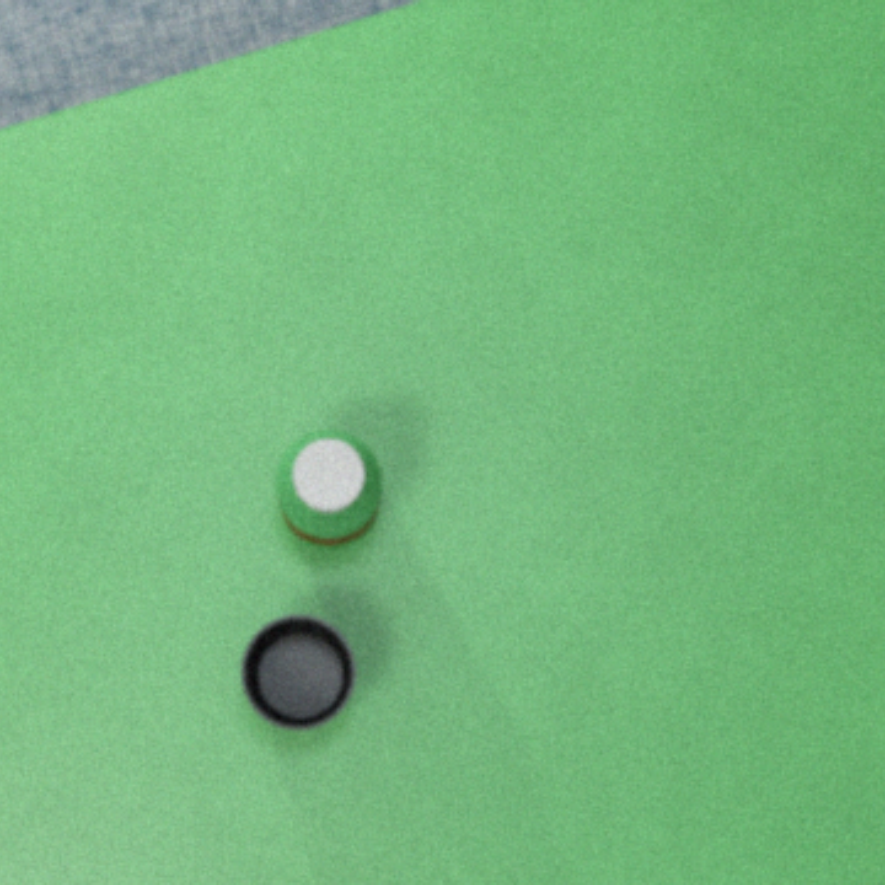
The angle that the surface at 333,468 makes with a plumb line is 90 deg.
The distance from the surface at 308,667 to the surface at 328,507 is 4.5 inches.
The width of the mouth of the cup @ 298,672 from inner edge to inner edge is 1.9 inches.
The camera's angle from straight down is 9 deg.
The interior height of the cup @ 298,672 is 2.1 inches.
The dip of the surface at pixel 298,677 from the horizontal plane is 0 deg.
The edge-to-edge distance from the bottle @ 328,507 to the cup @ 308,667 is 1.4 inches.
